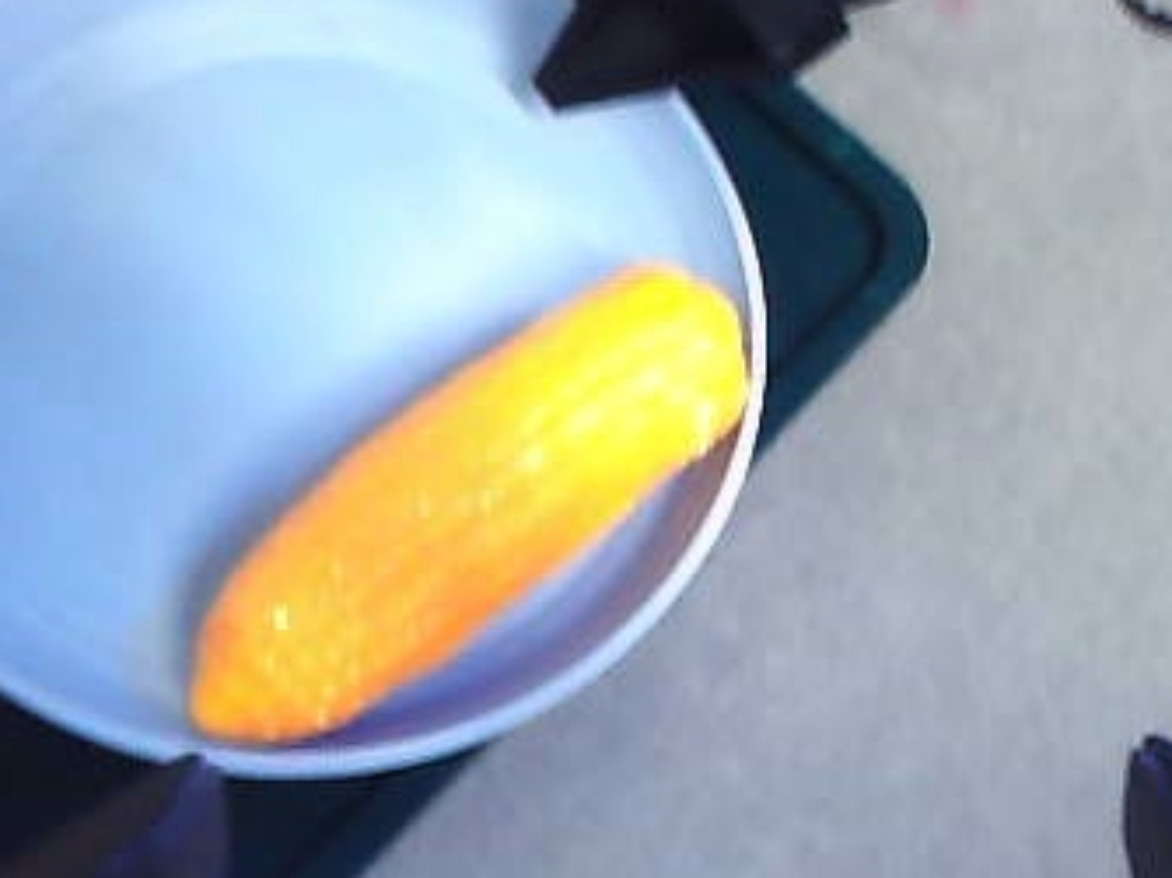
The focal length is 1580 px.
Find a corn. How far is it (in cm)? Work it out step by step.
Position in the image: (484, 491)
Opposite edges: (195, 717), (724, 299)
Size in pixels = sqrt((724 - 195)^2 + (717 - 299)^2) = 674 px
Actual size: about 13.9 cm
Distance = focal length * actual size / size in pixels = 1580 * 13.9 / 674 = 32.6 cm
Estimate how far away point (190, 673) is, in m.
0.324
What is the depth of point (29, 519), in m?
0.335
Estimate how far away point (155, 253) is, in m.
0.370
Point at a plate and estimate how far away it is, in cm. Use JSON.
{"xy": [134, 236], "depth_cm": 36.9}
